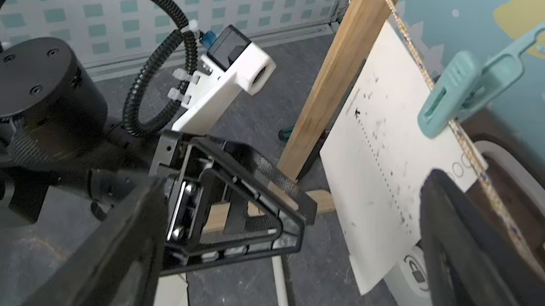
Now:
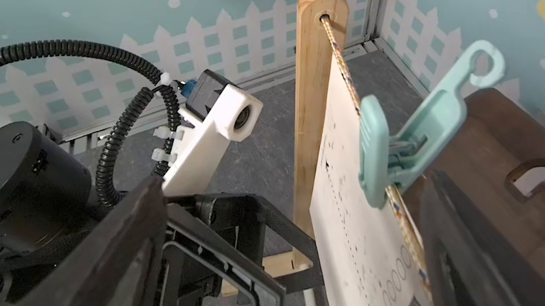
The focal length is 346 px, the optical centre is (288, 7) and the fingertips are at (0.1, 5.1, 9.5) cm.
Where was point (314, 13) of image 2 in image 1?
out of view
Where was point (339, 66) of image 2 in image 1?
[397, 31]
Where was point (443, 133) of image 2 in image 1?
[500, 86]
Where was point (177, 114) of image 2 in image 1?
[196, 60]
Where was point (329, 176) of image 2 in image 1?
[359, 121]
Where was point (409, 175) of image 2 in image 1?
[466, 113]
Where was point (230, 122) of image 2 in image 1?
[252, 76]
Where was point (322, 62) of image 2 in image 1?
[367, 28]
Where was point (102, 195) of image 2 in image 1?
[127, 121]
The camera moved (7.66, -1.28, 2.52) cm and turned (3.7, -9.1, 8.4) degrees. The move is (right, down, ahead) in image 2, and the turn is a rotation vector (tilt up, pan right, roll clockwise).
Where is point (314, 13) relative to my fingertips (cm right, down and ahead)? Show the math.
Match in image 1: out of view, so can't triangulate
Depth by eye ≈ 19.4 cm
Right of the camera = (x − centre x) × depth ÷ focal length = (314 − 288) × 19.4 ÷ 346 = 1.5 cm
Down from the camera = (y − centre y) × depth ÷ focal length = (13 − 7) × 19.4 ÷ 346 = 0.3 cm
Offset = (right, down, depth) − fingertips = (1.5, 0.3, 19.4) − (0.1, 5.1, 9.5) = (1.4, -4.8, 9.9) cm
Is that point where the fingertips would close? no
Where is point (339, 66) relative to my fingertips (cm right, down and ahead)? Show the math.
Match in image 1: (397, 31)
Lens distortion: small
With the camera's turn undone = (397, 31) rotated by (-3.7, 9.1, -8.4) degrees = (466, 34)
Shift in x = 466 − 339 = 127 px
Pixels from centre = 466 − 288 = 178 px
Depth = (focal length × move right − pixels from centre × move ahead) ÷ shift = (346 × 7.66 − 178 × 2.52) ÷ 127 = (2650.36 − 448.56) ÷ 127 = 2201.8 ÷ 127 = 17.3 cm
Right of the camera ≈ 2.6 cm
Down from the camera ≈ 2.8 cm
Offset = (right, down, depth) − fingertips = (2.6, 2.8, 17.3) − (0.1, 5.1, 9.5) = (2.5, -2.3, 7.8) cm
Is that point where the fingertips would close? no
